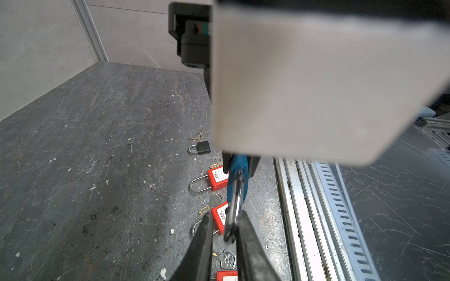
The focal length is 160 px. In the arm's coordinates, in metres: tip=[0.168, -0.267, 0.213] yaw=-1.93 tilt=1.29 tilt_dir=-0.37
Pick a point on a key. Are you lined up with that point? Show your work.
Key: at (227, 258)
Spot straight below the gripper: (223, 224)
Gap right in the picture ≈ 0.011 m
Gap up in the picture ≈ 0.024 m, after correcting for the viewing angle (in raw pixels, the point is below the landing spot)
Picture right, in the arm's axes = (cos(yaw), sin(yaw)) = (cos(-1.93), sin(-1.93)) = (-0.352, -0.936)
Picture up, in the arm's axes = (-sin(yaw), cos(yaw)) = (0.936, -0.352)
Move = gap right × picture right + gap up × picture up = 0.011 × (-0.352, -0.936) + 0.024 × (0.936, -0.352) = (0.019, -0.019) m
Goal = tip + move = (0.168, -0.267) + (0.019, -0.019) = (0.187, -0.286) m
Length of the move = √(0.019² + (-0.019)²) = 0.027 m
Lined up (within 0.02 m)? 0.027 ≥ 0.02, so no
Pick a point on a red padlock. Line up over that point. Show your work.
Red padlock: at (218, 178)
Spot straight below the gripper: (223, 224)
Gap right in the picture ≈ -0.005 m
Gap up in the picture ≈ 0.145 m
Picture right, in the arm's axes = (cos(yaw), sin(yaw)) = (cos(-1.93), sin(-1.93)) = (-0.352, -0.936)
Picture up, in the arm's axes = (-sin(yaw), cos(yaw)) = (0.936, -0.352)
Move = gap right × picture right + gap up × picture up = -0.005 × (-0.352, -0.936) + 0.145 × (0.936, -0.352) = (0.137, -0.046) m
Goal = tip + move = (0.168, -0.267) + (0.137, -0.046) = (0.305, -0.313) m
Length of the move = √(0.137² + (-0.046)²) = 0.145 m
Lined up already (within 0.02 m)? 0.145 ≥ 0.02, so no
